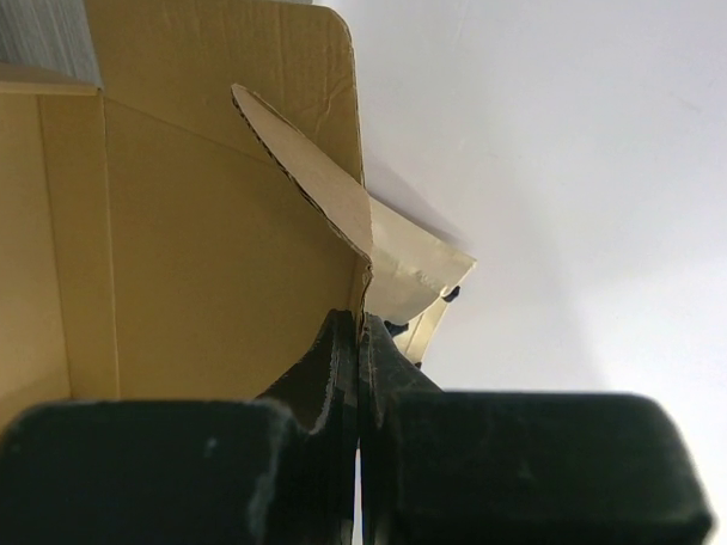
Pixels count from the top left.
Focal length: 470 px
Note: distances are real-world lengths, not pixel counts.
The vector from pixel (41, 29) to pixel (344, 372) has a length of 30.7cm.
Measured in 3D, the distance from pixel (65, 40) to pixel (500, 314) is 55.9cm.
Seen from the camera, pixel (344, 372) lies at a depth of 10.3cm.
Of pixel (41, 29) and pixel (330, 400), the more remote from the camera is pixel (41, 29).
